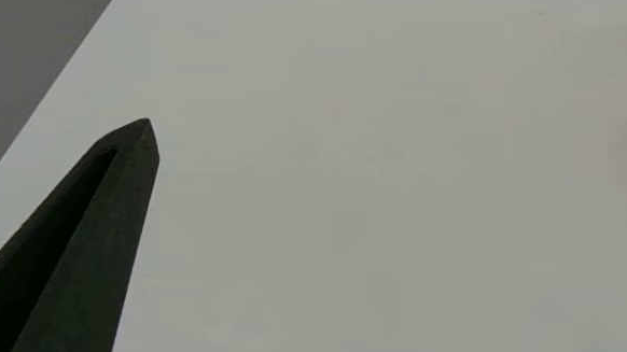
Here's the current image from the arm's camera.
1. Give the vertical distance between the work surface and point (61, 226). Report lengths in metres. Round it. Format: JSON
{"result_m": 0.22}
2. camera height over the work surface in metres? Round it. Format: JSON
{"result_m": 0.29}
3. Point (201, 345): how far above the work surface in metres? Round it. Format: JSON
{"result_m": 0.00}
